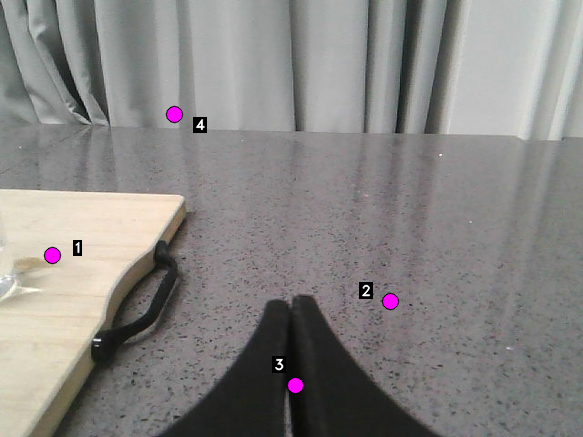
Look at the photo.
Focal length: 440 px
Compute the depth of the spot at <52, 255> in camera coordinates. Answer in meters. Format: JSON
{"estimate_m": 0.296}
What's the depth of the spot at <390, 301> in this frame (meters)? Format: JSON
{"estimate_m": 0.287}
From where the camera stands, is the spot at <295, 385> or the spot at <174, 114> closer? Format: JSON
{"estimate": "spot at <295, 385>"}
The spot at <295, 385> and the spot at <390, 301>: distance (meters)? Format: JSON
{"estimate_m": 0.201}
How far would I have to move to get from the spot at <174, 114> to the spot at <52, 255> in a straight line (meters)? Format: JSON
{"estimate_m": 0.462}
